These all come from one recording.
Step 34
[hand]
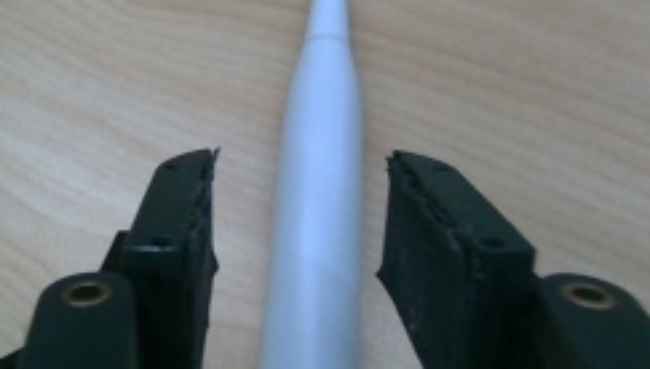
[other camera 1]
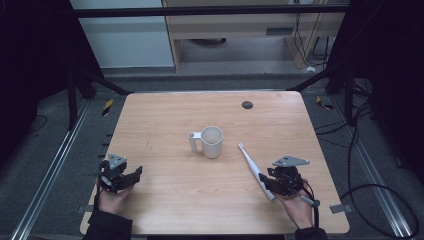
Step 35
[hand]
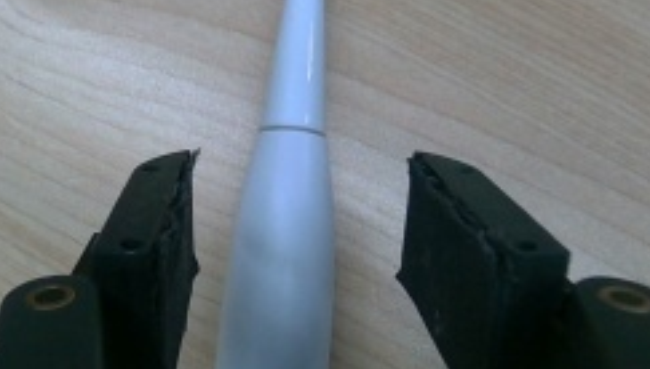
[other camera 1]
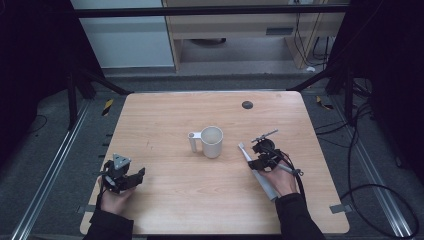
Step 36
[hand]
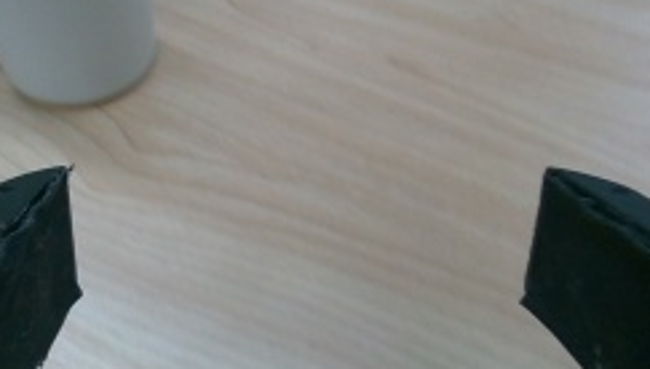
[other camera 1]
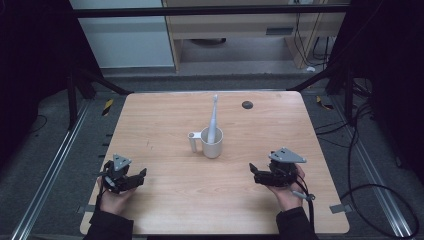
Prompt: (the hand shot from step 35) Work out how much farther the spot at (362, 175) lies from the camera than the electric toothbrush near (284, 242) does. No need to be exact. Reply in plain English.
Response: About 25 mm.

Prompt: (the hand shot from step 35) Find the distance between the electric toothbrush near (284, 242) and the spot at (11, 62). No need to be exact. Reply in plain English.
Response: It's about 90 mm.

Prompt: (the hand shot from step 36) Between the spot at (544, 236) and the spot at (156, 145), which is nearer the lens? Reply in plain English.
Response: Pretty sure it's the spot at (544, 236).

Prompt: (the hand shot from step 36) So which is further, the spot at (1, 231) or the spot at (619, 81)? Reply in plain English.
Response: It would be the spot at (619, 81).

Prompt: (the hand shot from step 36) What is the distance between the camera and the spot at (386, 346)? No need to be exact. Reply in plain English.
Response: I'd estimate 195 mm.

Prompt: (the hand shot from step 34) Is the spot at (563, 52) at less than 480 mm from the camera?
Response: Yep.

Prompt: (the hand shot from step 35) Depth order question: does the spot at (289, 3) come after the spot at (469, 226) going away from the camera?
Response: Yep.

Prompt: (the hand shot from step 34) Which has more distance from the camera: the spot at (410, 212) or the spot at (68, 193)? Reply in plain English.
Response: I think the spot at (68, 193).

